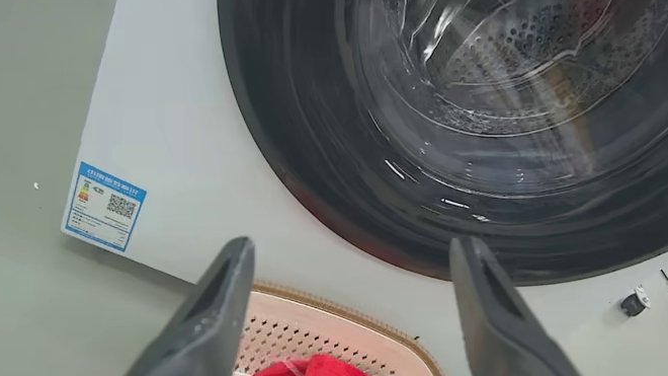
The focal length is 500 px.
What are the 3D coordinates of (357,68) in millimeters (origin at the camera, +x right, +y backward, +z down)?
(22, -438, -102)

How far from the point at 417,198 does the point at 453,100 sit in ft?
0.322

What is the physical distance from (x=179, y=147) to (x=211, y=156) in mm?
32

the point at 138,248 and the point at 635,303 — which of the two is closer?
the point at 138,248

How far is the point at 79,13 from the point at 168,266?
0.627 m

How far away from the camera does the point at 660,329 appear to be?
4.361 feet

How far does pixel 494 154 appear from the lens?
48.6cm

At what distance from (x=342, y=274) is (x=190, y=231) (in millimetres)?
177

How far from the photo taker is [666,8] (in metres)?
0.392

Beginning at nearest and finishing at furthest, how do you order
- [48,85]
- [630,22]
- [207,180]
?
[630,22], [207,180], [48,85]

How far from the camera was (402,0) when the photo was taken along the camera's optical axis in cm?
43.0

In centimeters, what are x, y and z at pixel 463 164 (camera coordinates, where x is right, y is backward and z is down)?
(12.7, -48.1, -2.2)

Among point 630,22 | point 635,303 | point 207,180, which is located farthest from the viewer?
point 635,303

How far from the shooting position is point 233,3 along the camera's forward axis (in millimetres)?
392

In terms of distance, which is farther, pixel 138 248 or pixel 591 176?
pixel 138 248

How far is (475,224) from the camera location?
483 mm

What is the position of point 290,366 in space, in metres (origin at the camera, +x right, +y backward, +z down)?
(-0.048, -0.553, 0.205)

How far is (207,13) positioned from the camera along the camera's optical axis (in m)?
0.422

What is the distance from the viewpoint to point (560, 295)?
0.552m

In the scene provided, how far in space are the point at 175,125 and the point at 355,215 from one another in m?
0.192

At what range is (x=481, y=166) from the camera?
48.4 cm

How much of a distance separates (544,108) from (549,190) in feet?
0.259
